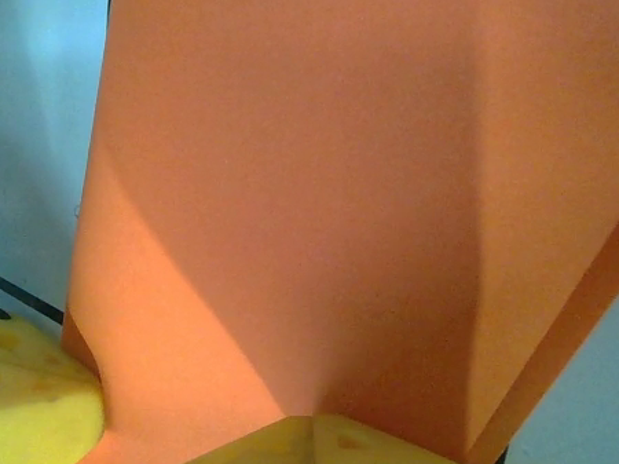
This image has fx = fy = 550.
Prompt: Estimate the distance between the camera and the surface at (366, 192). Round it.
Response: approx. 8 cm

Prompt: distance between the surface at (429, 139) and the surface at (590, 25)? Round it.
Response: approx. 2 cm

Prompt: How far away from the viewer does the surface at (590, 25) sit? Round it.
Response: approx. 6 cm

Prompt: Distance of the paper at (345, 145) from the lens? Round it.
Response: approx. 8 cm

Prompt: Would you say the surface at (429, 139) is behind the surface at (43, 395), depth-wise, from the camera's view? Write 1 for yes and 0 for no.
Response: 0

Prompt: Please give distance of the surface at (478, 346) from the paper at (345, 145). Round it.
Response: approx. 3 cm

